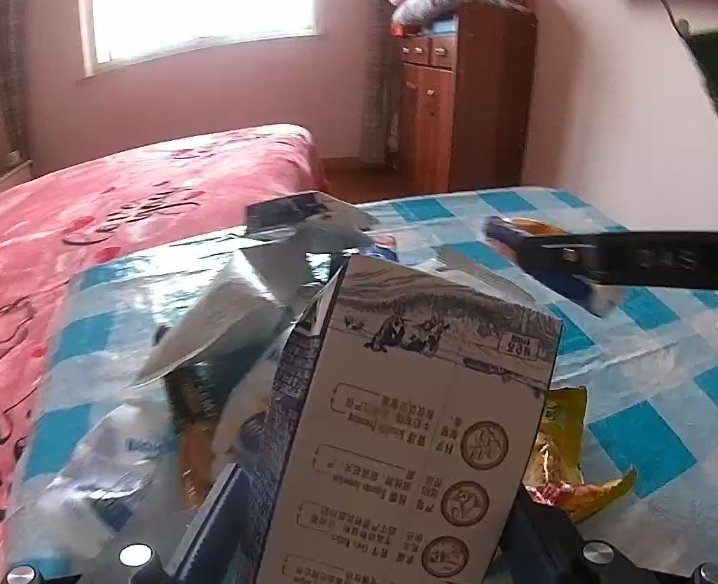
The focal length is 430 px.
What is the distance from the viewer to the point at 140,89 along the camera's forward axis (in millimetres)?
2142

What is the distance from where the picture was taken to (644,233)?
4.76 inches

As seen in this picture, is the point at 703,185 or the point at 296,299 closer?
the point at 296,299

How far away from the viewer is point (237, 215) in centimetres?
70.7

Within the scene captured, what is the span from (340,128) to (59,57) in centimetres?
189.5

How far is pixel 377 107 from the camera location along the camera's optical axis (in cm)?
235.5

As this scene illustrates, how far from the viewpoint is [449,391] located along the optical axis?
94 mm

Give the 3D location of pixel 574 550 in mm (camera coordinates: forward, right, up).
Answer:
(67, 44, -50)

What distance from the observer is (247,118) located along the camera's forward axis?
7.717 feet

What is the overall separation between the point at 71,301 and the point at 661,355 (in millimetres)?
507

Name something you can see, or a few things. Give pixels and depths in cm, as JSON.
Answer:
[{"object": "milk carton", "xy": [395, 483], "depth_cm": 8.8}, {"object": "checkered table", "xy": [647, 385], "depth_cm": 23.5}]

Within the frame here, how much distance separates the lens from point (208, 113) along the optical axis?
90.46 inches

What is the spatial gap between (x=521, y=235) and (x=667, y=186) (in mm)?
931

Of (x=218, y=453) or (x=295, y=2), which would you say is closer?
(x=218, y=453)

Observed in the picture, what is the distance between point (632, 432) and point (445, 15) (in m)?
1.582

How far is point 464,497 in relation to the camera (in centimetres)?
8.7

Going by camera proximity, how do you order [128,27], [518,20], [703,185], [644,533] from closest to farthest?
1. [644,533]
2. [703,185]
3. [518,20]
4. [128,27]

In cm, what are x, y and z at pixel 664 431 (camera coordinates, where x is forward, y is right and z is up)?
(20.1, 18.4, -7.6)
